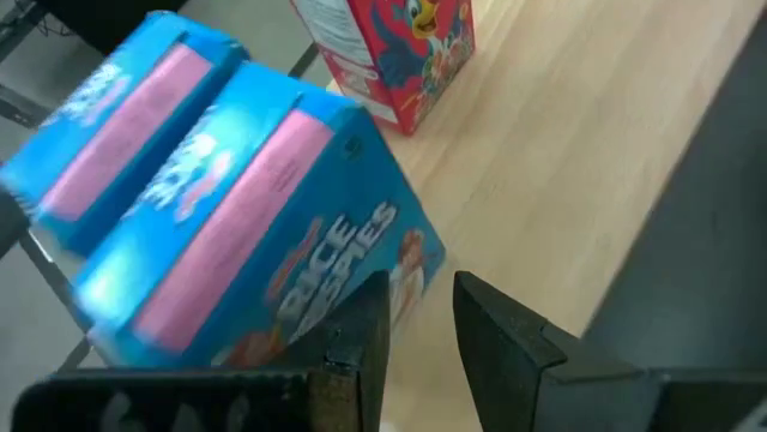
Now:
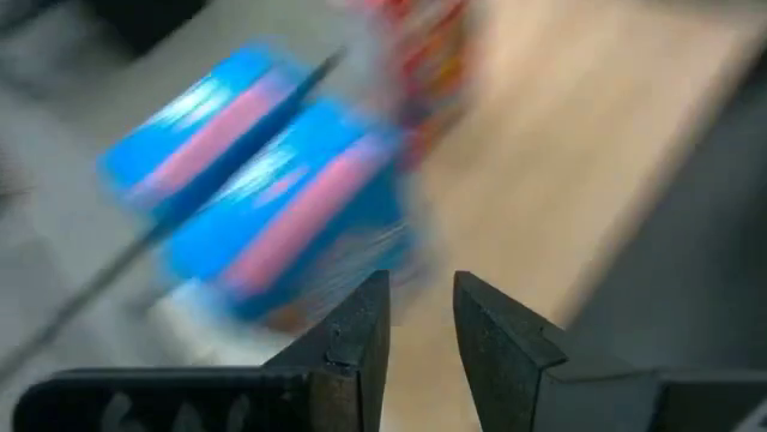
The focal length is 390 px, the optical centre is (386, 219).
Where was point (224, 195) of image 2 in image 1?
[133, 211]
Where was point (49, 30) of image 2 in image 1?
[37, 53]
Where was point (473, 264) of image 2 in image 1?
[495, 239]
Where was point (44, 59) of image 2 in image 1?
[38, 83]
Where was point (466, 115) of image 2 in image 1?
[464, 64]
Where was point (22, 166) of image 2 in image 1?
hidden
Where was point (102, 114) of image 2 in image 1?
hidden
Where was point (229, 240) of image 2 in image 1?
[143, 271]
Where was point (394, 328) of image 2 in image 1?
[411, 326]
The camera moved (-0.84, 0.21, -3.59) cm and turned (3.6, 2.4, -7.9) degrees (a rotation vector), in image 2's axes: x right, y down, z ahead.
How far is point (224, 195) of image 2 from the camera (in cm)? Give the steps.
Match in image 1: (133, 211)
Lens distortion: small
With the camera's turn undone = (133, 211) rotated by (-3.6, -2.4, 7.9) degrees = (112, 199)
Parallax in x = 112 - 224 = -112 px
Pixels from centre = 112 - 386 = -274 px
Depth = (focal length · move right - pixels from centre · move ahead) / parallax = (390 · (-0.84) - (-274) · (-3.59)) / (-112) = (-327.6 - 983.66) / (-112) = -1311.26 / (-112) = 11.7 cm
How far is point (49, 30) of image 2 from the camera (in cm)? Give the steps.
Match in image 1: (37, 53)
Lens distortion: small
With the camera's turn undone = (37, 53) rotated by (-3.6, -2.4, 7.9) degrees = (42, 28)
Parallax in x = 42 - 49 = -7 px, too small to triangulate
Estimated depth ≈ 229.7 cm
